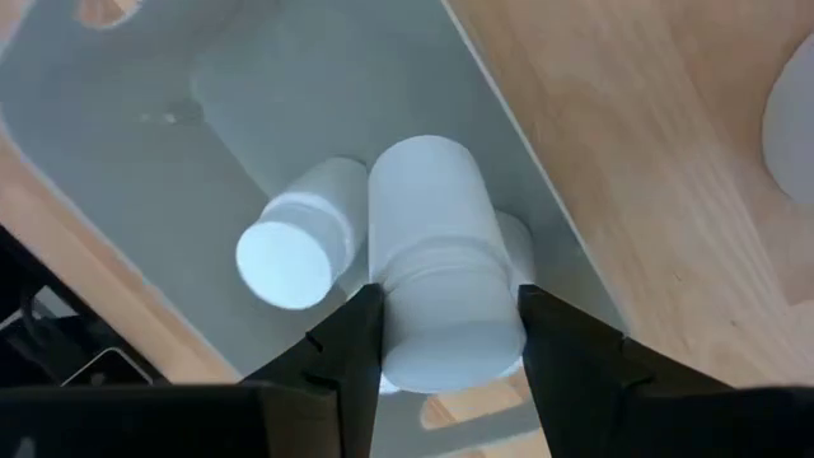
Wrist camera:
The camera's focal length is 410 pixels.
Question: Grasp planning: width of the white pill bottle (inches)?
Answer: About 1.4in, judging by the image.

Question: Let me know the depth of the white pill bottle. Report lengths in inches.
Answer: Close to 4.1in.

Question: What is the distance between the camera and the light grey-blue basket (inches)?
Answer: The light grey-blue basket sits about 7.4in away.

